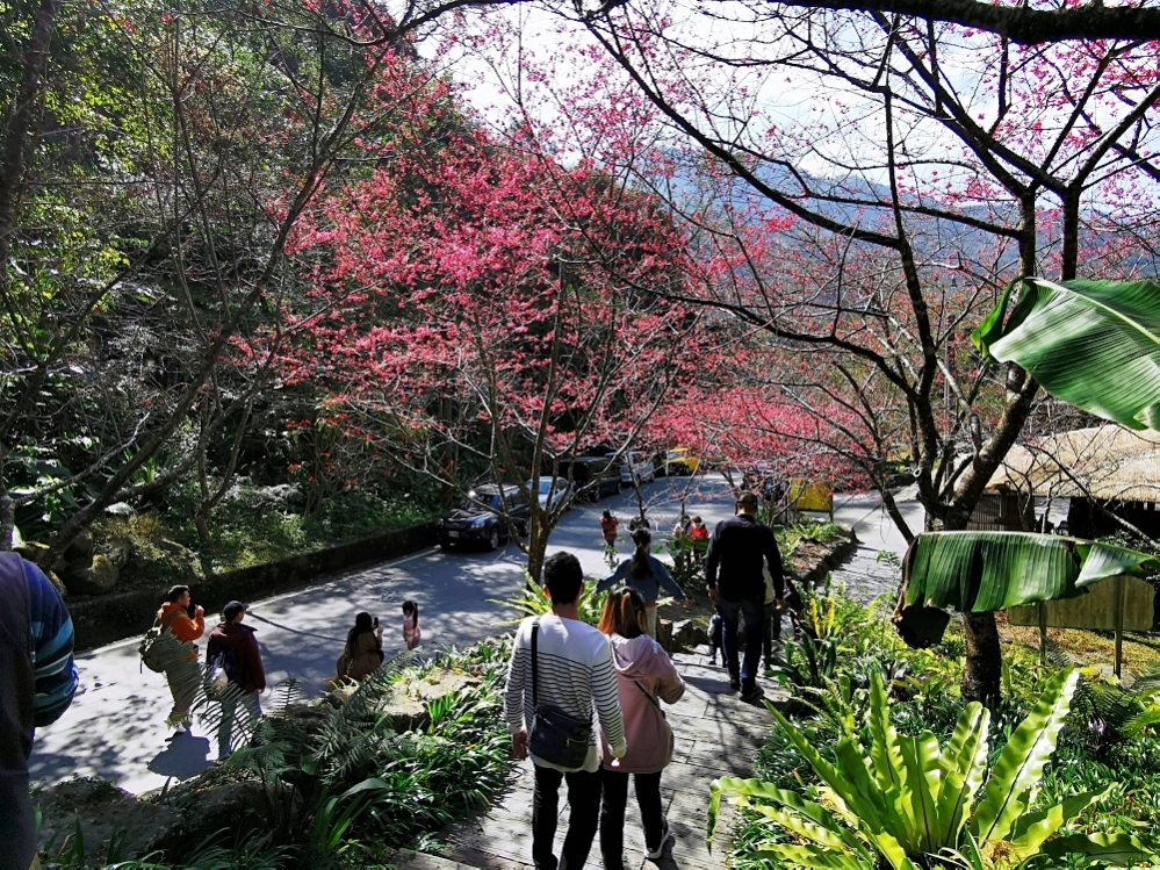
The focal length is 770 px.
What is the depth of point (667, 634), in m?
8.180
